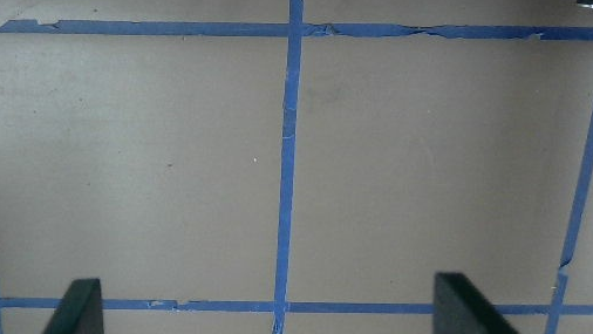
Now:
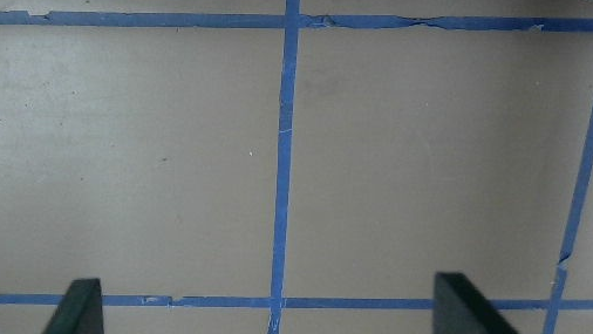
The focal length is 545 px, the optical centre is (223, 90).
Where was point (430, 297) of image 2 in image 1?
[431, 298]
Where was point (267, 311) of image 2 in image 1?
[271, 315]
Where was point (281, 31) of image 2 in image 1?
[285, 39]
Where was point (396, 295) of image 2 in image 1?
[399, 300]
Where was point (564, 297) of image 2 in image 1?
[565, 301]
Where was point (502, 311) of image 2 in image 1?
[503, 316]
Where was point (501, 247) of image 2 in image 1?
[502, 253]
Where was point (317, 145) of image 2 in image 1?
[320, 152]
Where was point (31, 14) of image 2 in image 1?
[40, 23]
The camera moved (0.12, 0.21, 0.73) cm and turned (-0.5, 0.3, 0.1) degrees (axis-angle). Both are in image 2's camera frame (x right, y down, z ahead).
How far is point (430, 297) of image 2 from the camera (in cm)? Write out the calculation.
In image 1: (431, 298)
Lens distortion: small
Corrected for the turn = (431, 298) rotated by (0.5, -0.3, -0.1) degrees = (427, 292)
Parallax in y = 292 - 297 = -5 px, too small to triangulate
Depth ≈ 45.8 cm
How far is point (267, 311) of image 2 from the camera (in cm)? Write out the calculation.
In image 1: (271, 315)
Lens distortion: small
Corrected for the turn = (271, 315) rotated by (0.5, -0.3, -0.1) degrees = (268, 309)
Parallax in y = 309 - 311 = -2 px, too small to triangulate
Depth ≈ 46.2 cm
